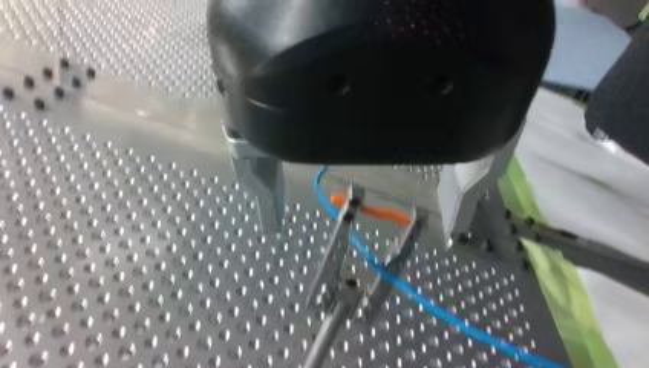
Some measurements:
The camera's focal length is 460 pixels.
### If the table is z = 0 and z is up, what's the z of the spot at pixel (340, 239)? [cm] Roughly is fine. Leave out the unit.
14

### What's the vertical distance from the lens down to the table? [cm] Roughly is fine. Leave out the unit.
26

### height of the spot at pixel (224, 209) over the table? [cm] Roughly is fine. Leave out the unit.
0

